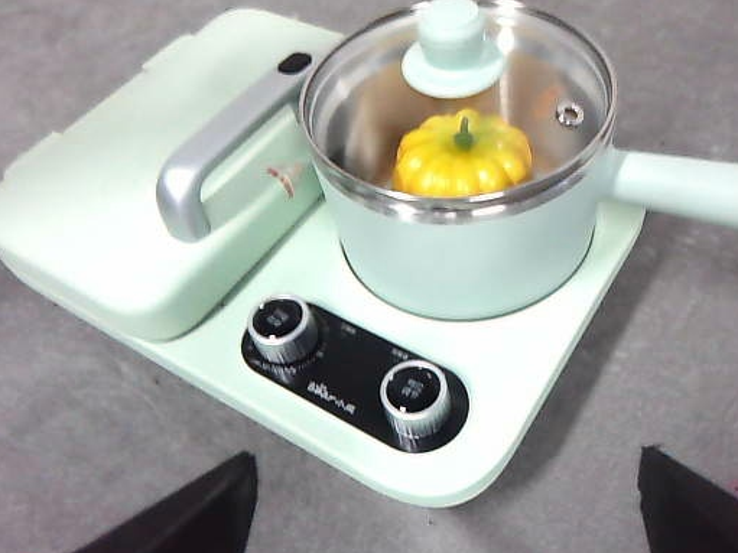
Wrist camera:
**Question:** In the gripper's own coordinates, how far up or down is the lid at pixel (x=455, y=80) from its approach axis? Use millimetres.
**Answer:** up: 65 mm

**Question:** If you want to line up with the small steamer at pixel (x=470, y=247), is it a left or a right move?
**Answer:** right

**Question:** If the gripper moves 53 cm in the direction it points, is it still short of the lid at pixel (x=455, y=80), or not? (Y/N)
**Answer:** N

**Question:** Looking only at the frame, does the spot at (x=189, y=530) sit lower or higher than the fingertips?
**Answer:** lower

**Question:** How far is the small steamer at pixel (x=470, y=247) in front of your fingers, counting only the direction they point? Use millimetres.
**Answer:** 192 mm

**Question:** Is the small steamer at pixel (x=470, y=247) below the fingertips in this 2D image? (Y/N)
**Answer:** N

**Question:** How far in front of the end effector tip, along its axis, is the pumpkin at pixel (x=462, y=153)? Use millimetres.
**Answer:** 259 mm

